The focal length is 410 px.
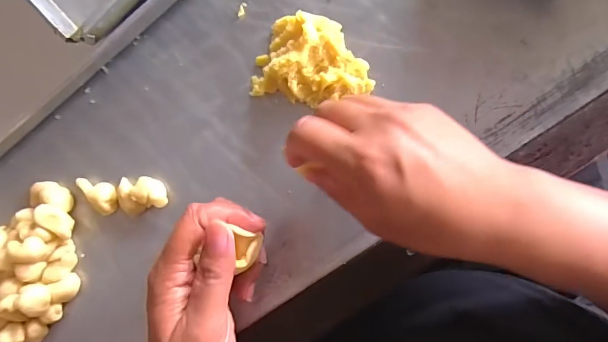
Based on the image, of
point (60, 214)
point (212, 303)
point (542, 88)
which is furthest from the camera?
point (60, 214)

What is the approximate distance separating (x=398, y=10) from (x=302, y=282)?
23.4 cm

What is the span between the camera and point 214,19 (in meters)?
0.344

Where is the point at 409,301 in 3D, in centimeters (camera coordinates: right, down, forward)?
(8.9, 10.9, 34.5)

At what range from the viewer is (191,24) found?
0.348m

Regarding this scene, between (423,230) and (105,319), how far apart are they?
0.910 ft

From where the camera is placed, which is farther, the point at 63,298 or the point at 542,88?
the point at 63,298

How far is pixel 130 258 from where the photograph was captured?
356 millimetres

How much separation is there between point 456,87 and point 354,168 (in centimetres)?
14.6

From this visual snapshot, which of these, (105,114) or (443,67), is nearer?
(443,67)

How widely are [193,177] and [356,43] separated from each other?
6.84 inches

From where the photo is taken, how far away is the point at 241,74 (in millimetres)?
341

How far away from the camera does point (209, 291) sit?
0.819 feet

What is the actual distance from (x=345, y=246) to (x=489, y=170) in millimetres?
135

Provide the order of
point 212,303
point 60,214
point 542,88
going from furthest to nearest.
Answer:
point 60,214 → point 542,88 → point 212,303

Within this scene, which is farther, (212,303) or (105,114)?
(105,114)

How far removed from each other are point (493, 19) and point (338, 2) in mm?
125

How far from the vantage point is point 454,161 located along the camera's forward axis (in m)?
0.226

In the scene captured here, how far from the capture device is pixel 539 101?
303 millimetres

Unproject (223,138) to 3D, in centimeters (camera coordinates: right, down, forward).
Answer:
(-6.7, -2.8, 34.3)

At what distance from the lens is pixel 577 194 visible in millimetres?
232

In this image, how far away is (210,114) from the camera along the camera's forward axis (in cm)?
34.5

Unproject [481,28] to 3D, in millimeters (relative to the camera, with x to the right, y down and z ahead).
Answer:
(142, -114, 315)
